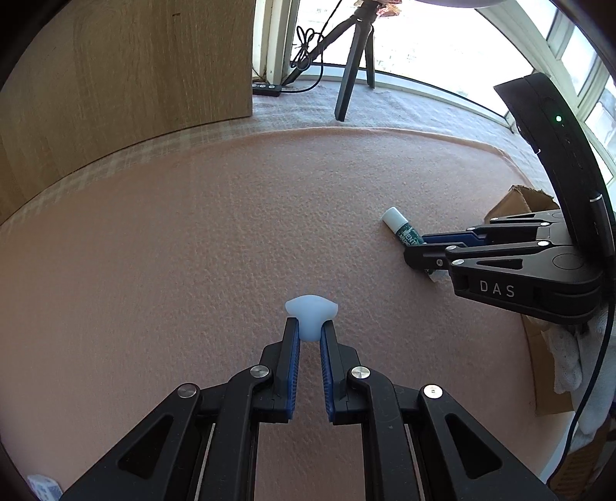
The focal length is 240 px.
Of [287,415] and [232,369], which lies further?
[232,369]

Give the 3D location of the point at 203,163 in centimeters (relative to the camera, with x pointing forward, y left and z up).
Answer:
(21.0, 10.8, 9.9)

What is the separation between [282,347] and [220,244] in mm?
111

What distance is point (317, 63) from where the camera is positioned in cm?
33.4

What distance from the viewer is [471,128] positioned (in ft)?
1.334

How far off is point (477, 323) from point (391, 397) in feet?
0.564

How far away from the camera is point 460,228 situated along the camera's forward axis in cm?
22.2

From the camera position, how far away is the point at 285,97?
302mm

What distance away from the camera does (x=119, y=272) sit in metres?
0.147

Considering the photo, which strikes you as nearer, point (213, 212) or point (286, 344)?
point (286, 344)

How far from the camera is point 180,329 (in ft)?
0.458

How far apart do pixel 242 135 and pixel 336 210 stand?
0.144 metres

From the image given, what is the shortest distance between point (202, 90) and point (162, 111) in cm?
5.6

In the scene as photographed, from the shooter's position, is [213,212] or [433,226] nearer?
[213,212]

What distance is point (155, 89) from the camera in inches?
6.86

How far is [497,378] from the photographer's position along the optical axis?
0.149 m

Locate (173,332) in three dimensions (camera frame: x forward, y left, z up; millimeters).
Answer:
(138, 93, -49)
